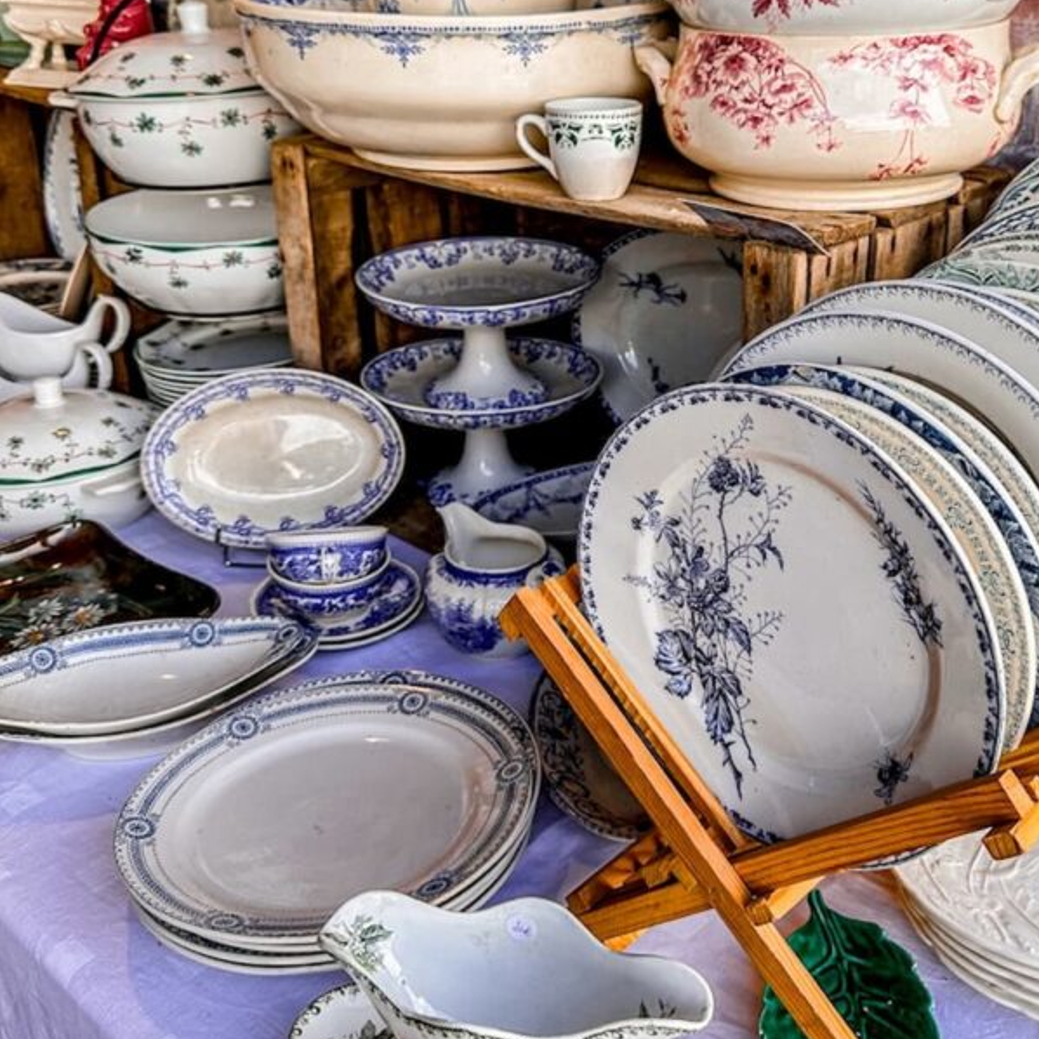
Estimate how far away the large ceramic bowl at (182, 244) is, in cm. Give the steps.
Endpoints: (90, 253), (279, 246)
Actual span ≈ 18.3 cm
Apparent span = √((279 − 90)² + (253 − 246)²) = 189 px
Focal length ≈ 1330 px
Depth = focal length × actual span / apparent span = 1330 × 18.3 / 189 = 128.8 cm
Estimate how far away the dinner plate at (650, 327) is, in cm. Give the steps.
Endpoints: (626, 238), (626, 421)
Actual span ≈ 17.2 cm
Apparent span = 421 − 238 = 183 px
Depth = focal length × actual span / apparent span = 1330 × 17.2 / 183 = 125.0 cm
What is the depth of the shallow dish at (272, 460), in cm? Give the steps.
Endpoints: (140, 459), (406, 459)
Actual span ≈ 24.4 cm
Apparent span = 406 − 140 = 266 px
Depth = focal length × actual span / apparent span = 1330 × 24.4 / 266 = 122.0 cm
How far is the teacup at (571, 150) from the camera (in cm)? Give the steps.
Endpoints: (516, 141), (641, 141)
Actual span ≈ 8.8 cm
Apparent span = 641 − 516 = 125 px
Depth = focal length × actual span / apparent span = 1330 × 8.8 / 125 = 93.6 cm
